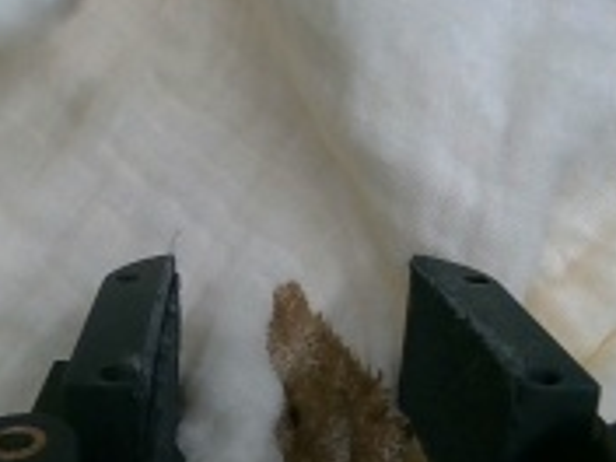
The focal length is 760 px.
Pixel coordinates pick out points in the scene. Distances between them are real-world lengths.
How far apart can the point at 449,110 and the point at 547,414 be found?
0.044 metres

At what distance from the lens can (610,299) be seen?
3.92 inches

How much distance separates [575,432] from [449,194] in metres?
0.036

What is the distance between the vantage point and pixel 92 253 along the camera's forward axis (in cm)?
11.8

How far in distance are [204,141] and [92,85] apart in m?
0.022

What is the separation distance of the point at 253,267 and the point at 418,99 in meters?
0.031

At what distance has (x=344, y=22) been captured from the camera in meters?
0.103

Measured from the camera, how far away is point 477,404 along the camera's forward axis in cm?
7.9

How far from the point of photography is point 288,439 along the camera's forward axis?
0.293ft

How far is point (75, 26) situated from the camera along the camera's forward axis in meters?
0.127

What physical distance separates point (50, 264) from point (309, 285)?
0.143 feet

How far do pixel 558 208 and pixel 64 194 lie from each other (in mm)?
74

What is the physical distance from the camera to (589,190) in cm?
10.4

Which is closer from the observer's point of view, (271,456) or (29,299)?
(271,456)

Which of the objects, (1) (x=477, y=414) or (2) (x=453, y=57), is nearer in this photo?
(1) (x=477, y=414)

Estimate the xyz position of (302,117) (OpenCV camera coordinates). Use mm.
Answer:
(-1, -17, 116)

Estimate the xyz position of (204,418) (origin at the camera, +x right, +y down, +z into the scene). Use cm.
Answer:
(-1.3, 2.3, 9.0)

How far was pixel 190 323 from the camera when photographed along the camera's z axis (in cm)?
9.6

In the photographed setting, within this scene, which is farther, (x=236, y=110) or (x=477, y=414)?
(x=236, y=110)

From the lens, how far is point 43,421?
67mm

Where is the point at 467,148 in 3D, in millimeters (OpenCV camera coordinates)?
(20, -10, 101)
